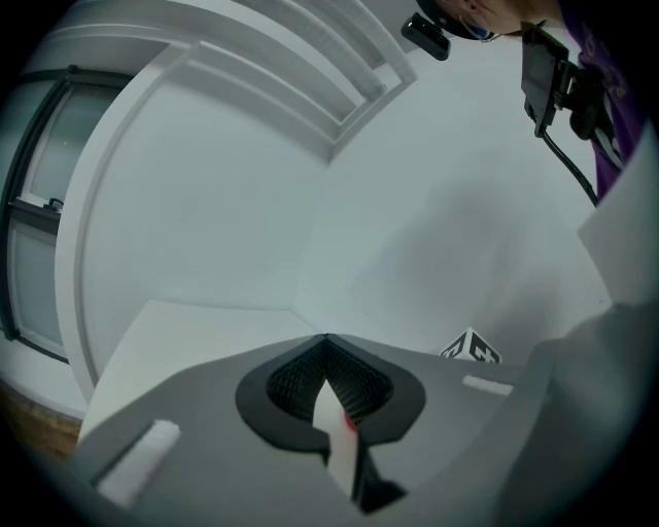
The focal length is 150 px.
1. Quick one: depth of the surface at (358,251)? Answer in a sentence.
The distance between the lens and the surface at (358,251) is 53 centimetres.
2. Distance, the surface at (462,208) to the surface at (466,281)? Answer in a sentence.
The estimated distance from the surface at (466,281) to the surface at (462,208) is 19 centimetres.
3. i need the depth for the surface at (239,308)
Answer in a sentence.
The z-distance from the camera to the surface at (239,308) is 57 centimetres.
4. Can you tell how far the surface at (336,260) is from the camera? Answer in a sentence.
The surface at (336,260) has a depth from the camera of 60 centimetres.
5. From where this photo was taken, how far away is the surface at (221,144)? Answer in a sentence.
Along the camera's viewing axis, the surface at (221,144) is 44 centimetres out.
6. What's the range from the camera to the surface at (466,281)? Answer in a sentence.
Seen from the camera, the surface at (466,281) lies at a depth of 29 centimetres.
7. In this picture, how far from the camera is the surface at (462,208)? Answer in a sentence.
From where the picture was taken, the surface at (462,208) is about 32 centimetres away.
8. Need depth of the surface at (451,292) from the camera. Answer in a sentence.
From the viewpoint of this photo, the surface at (451,292) is 31 centimetres away.
